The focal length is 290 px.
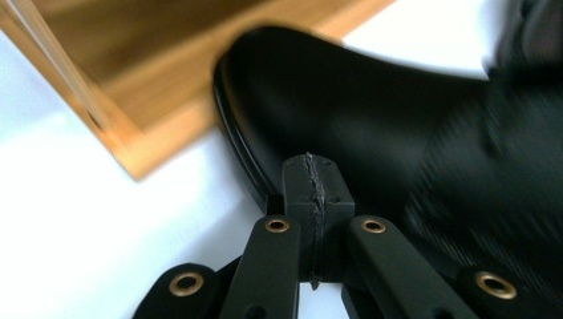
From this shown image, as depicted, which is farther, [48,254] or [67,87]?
[67,87]

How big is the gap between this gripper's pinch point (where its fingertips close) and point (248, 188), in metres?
0.056

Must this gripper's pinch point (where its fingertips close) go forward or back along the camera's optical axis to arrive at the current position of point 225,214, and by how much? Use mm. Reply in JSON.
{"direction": "forward", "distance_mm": 40}

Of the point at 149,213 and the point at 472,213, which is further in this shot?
the point at 149,213

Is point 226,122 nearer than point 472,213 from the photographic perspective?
No

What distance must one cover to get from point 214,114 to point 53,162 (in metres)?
0.093

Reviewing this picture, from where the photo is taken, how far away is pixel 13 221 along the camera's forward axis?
14.3 centimetres

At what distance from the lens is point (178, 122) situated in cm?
17.1

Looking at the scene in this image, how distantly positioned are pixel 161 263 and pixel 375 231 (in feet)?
0.364

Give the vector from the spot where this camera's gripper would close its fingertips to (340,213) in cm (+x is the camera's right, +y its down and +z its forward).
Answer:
(0.7, 0.7, -3.4)

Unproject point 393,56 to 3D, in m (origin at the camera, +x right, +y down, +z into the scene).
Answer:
(0.091, -0.084, 0.234)

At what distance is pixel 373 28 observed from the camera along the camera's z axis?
25.0 cm

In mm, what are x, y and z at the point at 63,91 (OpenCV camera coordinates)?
(-138, -43, 181)

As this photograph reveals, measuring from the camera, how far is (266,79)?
0.161m

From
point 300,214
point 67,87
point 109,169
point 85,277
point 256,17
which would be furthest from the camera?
point 256,17

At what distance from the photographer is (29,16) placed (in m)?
0.105

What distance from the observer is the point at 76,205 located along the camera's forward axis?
14.9 cm

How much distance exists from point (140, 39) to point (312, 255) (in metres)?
0.209

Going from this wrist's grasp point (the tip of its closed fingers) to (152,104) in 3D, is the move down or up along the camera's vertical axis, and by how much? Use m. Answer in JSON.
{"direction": "up", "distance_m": 0.042}

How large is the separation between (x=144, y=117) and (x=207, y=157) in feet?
0.156

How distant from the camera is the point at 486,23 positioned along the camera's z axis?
27.0 centimetres

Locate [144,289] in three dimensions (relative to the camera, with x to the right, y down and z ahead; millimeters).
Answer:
(-64, 60, 132)

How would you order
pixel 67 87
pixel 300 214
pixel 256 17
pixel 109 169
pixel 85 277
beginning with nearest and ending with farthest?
pixel 300 214 < pixel 85 277 < pixel 109 169 < pixel 67 87 < pixel 256 17

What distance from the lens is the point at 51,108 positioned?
0.179m

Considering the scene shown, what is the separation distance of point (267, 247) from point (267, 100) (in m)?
0.103

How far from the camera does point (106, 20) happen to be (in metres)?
0.221
